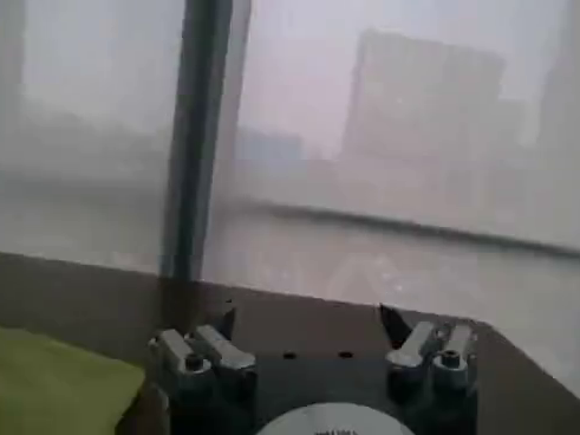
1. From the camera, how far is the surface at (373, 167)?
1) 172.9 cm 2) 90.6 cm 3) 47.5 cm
2) 90.6 cm
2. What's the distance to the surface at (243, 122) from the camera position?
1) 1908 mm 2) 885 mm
2) 885 mm
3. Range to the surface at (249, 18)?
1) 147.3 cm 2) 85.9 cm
2) 85.9 cm
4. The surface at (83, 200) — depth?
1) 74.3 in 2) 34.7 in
2) 34.7 in
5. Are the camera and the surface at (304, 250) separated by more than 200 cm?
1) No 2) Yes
1) No
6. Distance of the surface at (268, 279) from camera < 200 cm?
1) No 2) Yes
2) Yes
